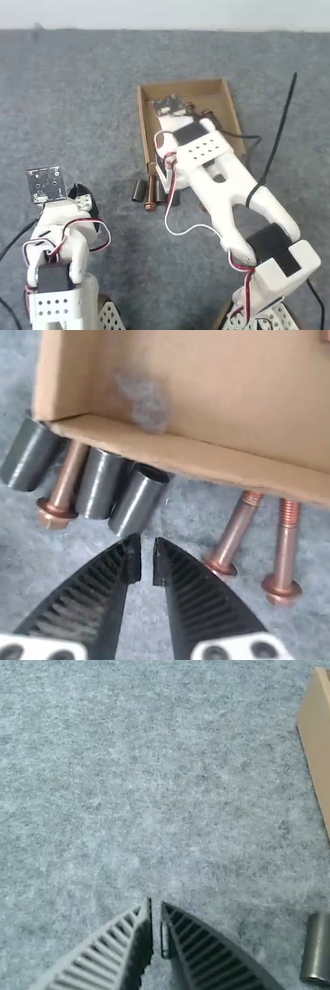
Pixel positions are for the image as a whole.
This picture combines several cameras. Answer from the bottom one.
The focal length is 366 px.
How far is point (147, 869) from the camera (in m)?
0.184
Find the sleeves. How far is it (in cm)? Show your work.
Position in the image: (323, 949)
Edges: (319, 985), (329, 914)
Span in the image = sqrt((329 - 319)^2 + (985 - 914)^2) = 72 px
Real span: about 3.2 cm
Depth = focal length * real span / span in the image = 366 * 3.2 / 72 = 16.3 cm
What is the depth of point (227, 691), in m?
0.262
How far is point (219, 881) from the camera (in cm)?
18.6
